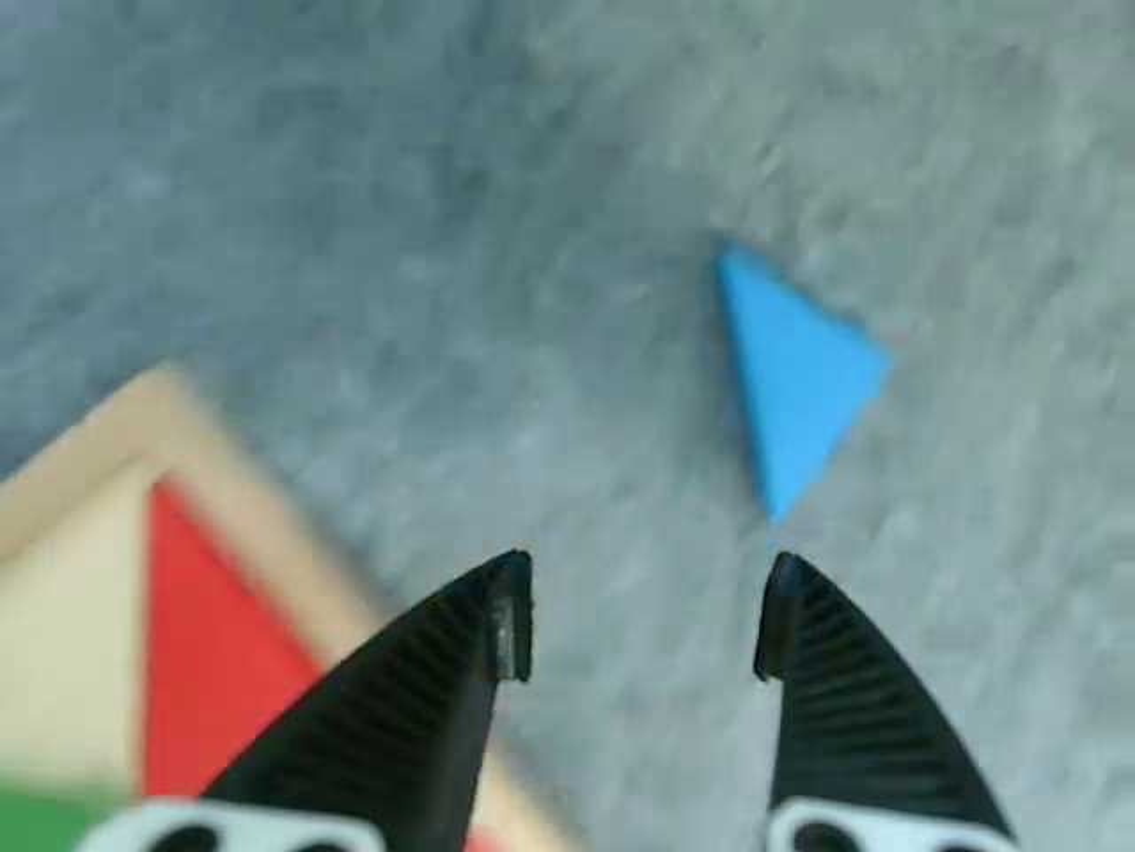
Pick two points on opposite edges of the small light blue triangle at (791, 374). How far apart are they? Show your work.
Physical size ≈ 2.6 cm
Opposite edges: (737, 385), (887, 356)
Size in pixels = √((887 − 737)² + (385 − 356)²) = 153 px
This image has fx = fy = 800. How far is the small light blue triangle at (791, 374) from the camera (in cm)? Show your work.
Distance = focal length × physical size / size in pixels = 800 × 2.6 / 153 = 13.6 cm
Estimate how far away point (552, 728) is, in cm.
15.6
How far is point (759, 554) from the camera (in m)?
0.15
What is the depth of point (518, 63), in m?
0.14
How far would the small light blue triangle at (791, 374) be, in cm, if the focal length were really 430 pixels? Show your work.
Distance = focal length × physical size / size in pixels = 430 × 2.6 / 153 = 7.3 cm
